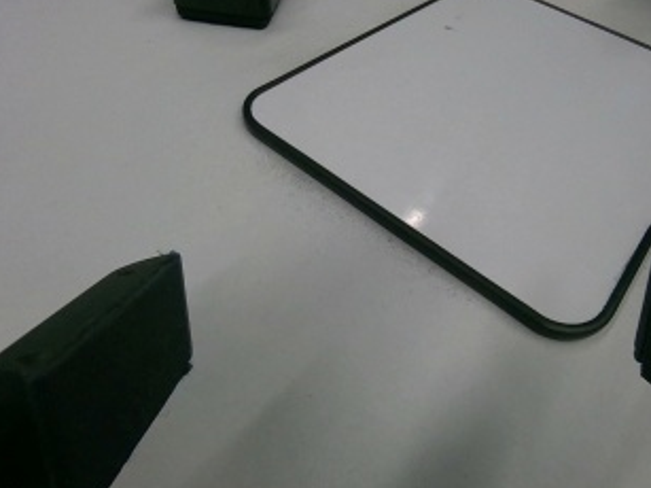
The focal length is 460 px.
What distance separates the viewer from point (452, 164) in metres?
0.180

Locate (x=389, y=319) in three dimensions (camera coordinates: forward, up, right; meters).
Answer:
(0.142, -0.023, 0.020)

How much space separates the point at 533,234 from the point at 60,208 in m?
0.166

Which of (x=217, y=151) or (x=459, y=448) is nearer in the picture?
(x=459, y=448)

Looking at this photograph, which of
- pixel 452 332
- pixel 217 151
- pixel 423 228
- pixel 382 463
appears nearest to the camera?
pixel 382 463

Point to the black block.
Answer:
[223, 5]

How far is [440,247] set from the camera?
15.5 cm

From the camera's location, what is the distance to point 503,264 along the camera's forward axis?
0.151m

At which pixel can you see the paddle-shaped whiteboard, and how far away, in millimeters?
[495, 145], 188 millimeters

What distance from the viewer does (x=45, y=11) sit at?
0.811 feet

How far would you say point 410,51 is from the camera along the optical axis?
0.758 feet

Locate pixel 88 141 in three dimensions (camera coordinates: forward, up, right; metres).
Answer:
(0.188, 0.040, -0.092)

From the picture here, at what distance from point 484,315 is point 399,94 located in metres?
0.114

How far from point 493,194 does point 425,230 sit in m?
0.034

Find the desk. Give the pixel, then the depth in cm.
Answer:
(60, 145), 18.6 cm

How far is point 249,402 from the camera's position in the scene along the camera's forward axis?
0.127 metres

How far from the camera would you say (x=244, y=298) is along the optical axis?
0.147m

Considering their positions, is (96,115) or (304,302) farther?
(96,115)

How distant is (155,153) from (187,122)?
0.071ft

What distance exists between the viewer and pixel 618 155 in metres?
0.186
